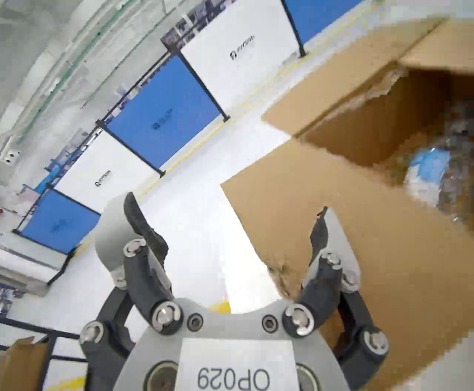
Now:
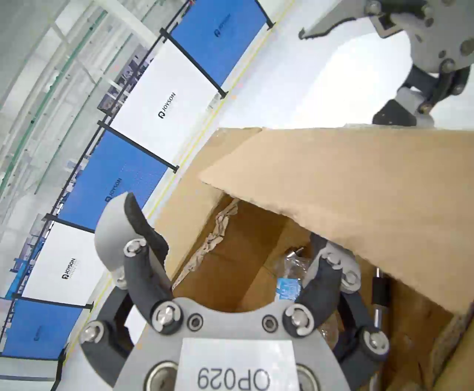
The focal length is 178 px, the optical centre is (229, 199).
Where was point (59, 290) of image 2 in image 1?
[88, 196]
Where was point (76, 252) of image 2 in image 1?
[113, 167]
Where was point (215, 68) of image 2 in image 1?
[303, 24]
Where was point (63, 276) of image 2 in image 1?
[95, 183]
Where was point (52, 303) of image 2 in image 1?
[79, 203]
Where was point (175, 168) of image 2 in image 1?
[226, 117]
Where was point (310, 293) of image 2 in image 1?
on the gripper
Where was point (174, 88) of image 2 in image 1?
[255, 31]
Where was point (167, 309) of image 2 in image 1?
on the gripper
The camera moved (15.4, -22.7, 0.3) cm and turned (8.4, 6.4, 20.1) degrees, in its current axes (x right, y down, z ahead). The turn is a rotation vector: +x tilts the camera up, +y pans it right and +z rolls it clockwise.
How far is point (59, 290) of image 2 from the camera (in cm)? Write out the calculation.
Same point in image 1: (88, 196)
Lens distortion: too large to triangulate
Depth by eye ~ 255.4 cm
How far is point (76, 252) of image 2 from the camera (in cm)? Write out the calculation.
Same point in image 1: (113, 167)
Lens distortion: too large to triangulate
Depth by eye ~ 254.3 cm
